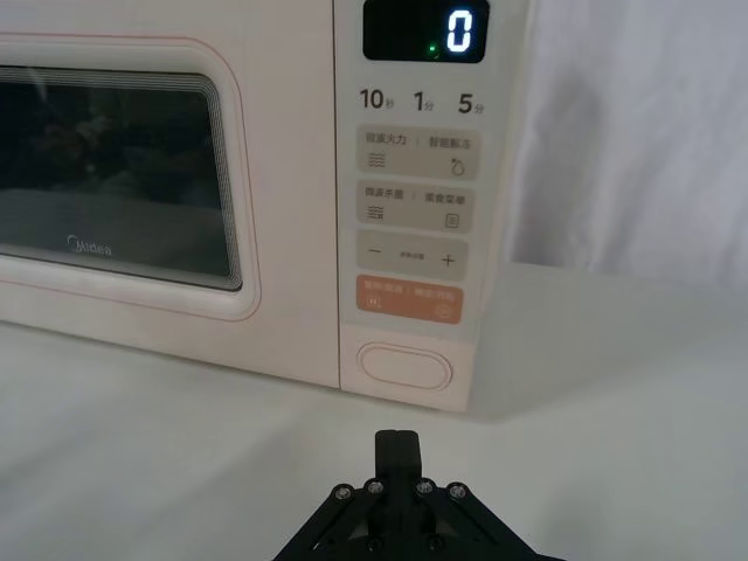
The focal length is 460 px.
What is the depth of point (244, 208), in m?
0.26
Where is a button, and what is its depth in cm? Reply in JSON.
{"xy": [388, 362], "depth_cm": 27.5}
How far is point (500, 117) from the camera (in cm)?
20.0
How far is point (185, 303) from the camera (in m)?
0.30
